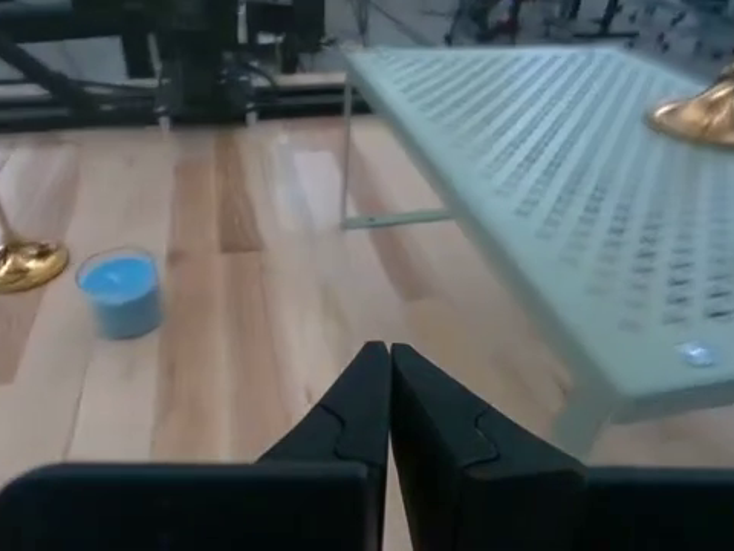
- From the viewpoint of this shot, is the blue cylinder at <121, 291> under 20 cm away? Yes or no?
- no
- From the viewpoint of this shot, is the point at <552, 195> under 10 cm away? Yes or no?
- no
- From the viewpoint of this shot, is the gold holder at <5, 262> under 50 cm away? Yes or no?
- yes
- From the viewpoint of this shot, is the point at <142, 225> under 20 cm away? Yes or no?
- no
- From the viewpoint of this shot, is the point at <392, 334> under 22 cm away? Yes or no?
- no
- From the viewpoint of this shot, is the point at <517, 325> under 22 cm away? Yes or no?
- no
